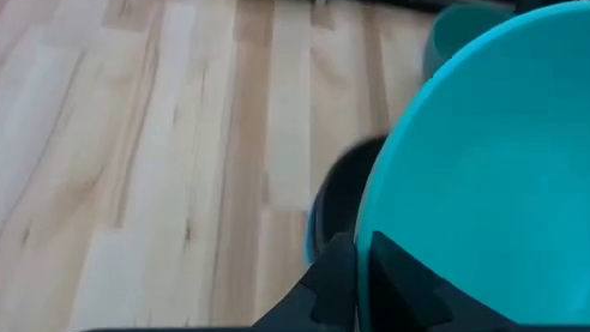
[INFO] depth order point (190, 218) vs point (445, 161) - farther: Point (190, 218)
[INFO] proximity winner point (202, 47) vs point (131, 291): Point (131, 291)
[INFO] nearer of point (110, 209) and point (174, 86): Point (110, 209)
